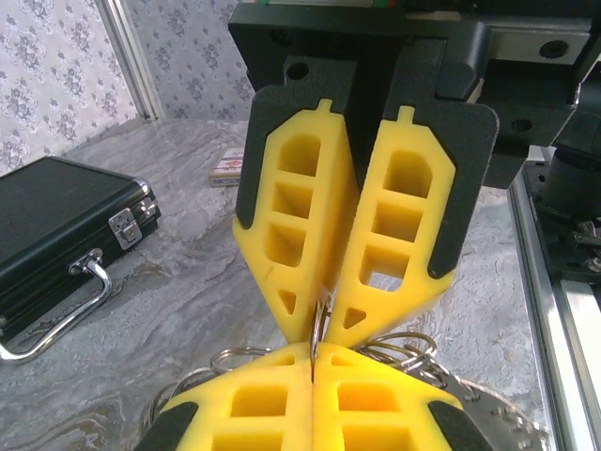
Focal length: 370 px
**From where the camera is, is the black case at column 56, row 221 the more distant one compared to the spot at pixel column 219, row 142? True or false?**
false

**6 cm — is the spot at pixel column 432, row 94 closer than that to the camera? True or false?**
false

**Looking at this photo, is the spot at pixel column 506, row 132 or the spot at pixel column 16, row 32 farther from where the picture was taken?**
The spot at pixel column 16, row 32 is deeper.

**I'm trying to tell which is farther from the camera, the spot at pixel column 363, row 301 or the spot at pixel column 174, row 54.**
The spot at pixel column 174, row 54 is further away.

